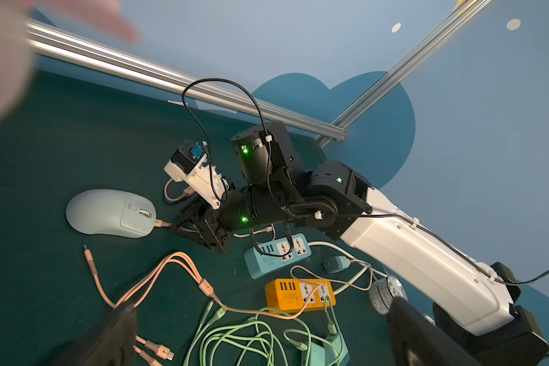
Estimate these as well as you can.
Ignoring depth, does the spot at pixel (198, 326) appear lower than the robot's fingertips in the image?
yes
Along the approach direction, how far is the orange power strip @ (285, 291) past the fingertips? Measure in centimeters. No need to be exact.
23 centimeters
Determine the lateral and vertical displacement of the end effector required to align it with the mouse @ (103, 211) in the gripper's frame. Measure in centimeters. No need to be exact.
left: 21 centimeters; down: 11 centimeters
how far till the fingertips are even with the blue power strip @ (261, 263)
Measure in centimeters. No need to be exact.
25 centimeters
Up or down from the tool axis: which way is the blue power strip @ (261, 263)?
down
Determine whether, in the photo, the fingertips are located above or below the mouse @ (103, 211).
below
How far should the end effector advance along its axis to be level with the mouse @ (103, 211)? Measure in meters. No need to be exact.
0.20 meters
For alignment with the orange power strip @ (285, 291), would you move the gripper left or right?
right
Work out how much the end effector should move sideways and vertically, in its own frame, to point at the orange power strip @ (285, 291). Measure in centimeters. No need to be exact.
right: 4 centimeters; down: 30 centimeters
